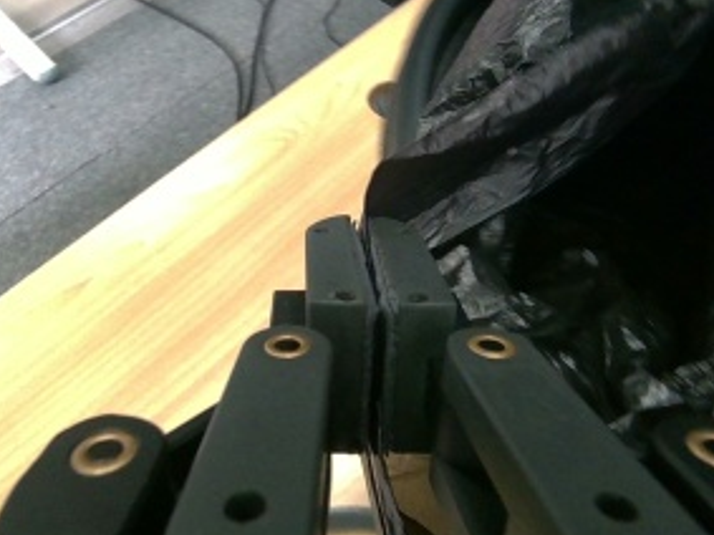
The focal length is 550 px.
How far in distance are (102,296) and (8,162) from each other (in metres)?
1.121

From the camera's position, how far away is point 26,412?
14.39 inches

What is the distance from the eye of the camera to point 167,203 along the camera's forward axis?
0.457 metres

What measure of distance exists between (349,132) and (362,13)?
123.7cm

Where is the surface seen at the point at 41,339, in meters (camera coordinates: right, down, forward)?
(-0.236, 0.054, 0.393)

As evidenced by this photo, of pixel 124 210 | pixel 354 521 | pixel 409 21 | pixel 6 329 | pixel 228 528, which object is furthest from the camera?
pixel 409 21

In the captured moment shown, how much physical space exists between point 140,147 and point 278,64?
433 millimetres

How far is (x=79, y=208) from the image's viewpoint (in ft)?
3.996

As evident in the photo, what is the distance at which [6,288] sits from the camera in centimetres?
111.3

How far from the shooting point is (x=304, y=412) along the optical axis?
64 mm

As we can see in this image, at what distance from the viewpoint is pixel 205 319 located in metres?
0.403

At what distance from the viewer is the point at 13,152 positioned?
129.7 cm

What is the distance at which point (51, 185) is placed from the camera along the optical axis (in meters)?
1.249

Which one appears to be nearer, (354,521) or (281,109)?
(354,521)

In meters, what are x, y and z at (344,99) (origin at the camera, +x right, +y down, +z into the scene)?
(-0.013, -0.157, 0.518)

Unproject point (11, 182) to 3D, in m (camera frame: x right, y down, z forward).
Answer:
(-0.820, -0.201, 1.251)

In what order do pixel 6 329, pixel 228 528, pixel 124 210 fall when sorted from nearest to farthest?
pixel 228 528 → pixel 6 329 → pixel 124 210

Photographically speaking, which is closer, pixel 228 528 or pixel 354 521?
pixel 228 528

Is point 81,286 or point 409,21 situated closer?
point 81,286

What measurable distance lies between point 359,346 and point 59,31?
71.00 inches

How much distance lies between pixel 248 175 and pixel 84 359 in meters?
0.200

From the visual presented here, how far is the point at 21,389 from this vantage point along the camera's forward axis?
374 mm

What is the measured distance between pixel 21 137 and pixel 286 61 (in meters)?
0.702
